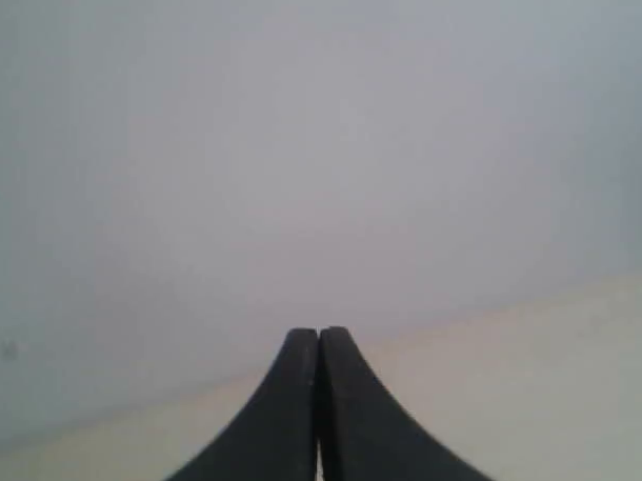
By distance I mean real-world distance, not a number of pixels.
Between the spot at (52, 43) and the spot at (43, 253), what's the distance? Roughly 10.4 inches
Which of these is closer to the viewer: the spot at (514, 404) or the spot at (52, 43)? The spot at (514, 404)
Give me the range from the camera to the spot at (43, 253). Roughly 26.8 inches
